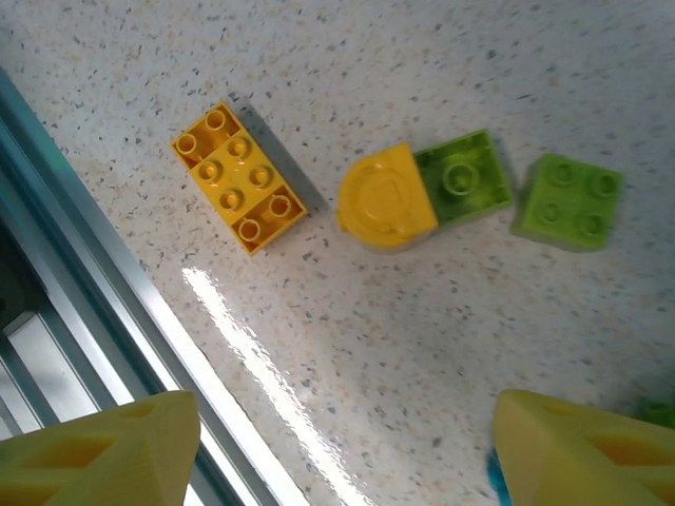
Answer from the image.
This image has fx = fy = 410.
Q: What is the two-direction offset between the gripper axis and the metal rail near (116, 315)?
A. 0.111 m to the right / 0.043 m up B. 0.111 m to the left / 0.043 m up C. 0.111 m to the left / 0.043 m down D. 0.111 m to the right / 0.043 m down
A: C
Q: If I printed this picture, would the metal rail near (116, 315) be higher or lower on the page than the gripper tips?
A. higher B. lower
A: A
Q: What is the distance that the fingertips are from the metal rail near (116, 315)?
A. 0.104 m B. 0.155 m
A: B
